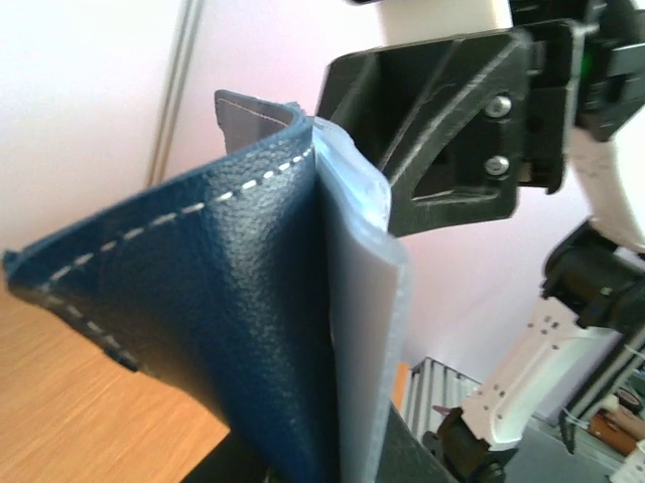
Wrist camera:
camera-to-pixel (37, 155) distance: 63 centimeters.
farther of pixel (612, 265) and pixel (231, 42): Pixel (231, 42).
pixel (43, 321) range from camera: 57 centimeters.
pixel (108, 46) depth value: 65 centimeters.
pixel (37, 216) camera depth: 68 centimeters.
